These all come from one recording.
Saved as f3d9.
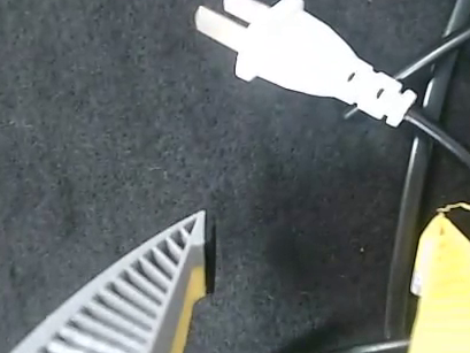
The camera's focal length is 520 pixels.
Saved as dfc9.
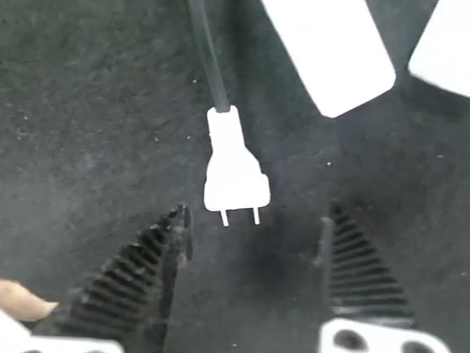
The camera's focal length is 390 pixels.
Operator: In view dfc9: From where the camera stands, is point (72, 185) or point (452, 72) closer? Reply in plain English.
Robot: Going with point (452, 72).
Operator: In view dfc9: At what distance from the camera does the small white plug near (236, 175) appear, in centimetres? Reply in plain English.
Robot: Close to 13.4 cm.
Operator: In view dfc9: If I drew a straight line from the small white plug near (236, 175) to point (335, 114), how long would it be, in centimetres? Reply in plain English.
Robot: Looks like 3.9 cm.
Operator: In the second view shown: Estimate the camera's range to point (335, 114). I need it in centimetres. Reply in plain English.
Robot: The camera is 11.6 cm from point (335, 114).
